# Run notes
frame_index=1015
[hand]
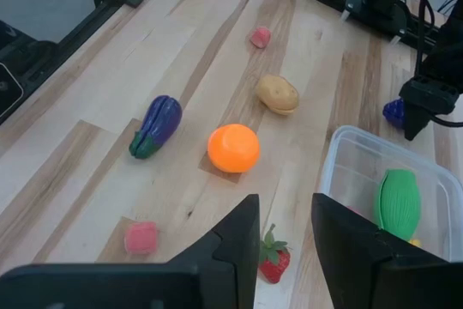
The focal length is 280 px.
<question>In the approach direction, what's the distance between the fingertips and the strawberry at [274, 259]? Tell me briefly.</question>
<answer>Approx. 106 mm.</answer>
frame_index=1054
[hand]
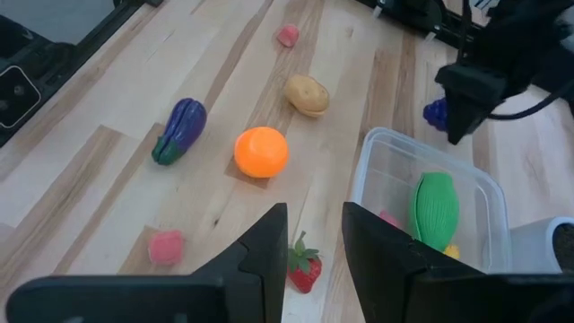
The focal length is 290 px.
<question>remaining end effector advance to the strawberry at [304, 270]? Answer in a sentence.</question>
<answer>That'd be 106 mm.</answer>
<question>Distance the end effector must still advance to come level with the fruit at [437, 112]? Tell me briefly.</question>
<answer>Approximately 296 mm.</answer>
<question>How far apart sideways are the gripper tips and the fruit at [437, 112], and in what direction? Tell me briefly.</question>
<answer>Estimate: 189 mm right.</answer>
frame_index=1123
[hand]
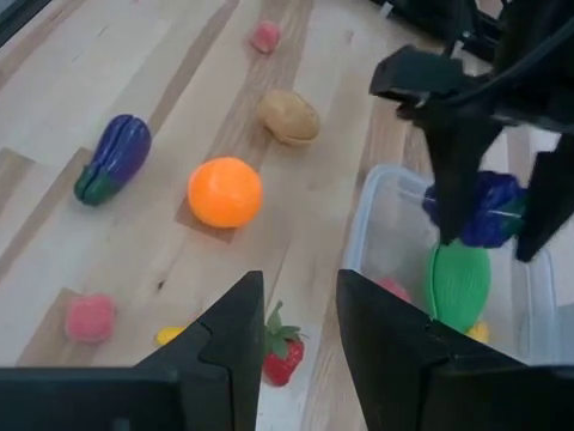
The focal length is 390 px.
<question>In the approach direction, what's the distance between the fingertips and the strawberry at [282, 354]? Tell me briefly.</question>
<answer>About 102 mm, forward only.</answer>
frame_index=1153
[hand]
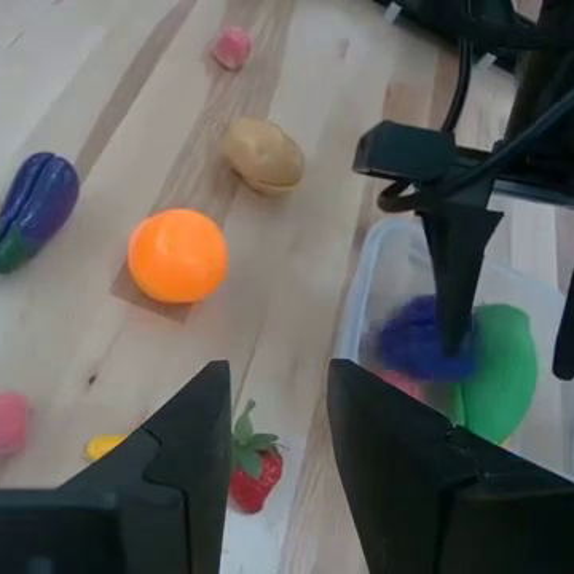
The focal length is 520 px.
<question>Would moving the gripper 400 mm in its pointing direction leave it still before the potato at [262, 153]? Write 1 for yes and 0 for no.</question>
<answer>0</answer>
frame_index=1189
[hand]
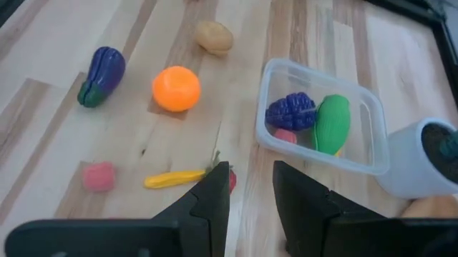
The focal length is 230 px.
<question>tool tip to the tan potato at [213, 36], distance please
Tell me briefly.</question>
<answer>Something like 250 mm.</answer>
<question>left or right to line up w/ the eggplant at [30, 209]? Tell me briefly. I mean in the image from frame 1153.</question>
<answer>My answer: left.</answer>
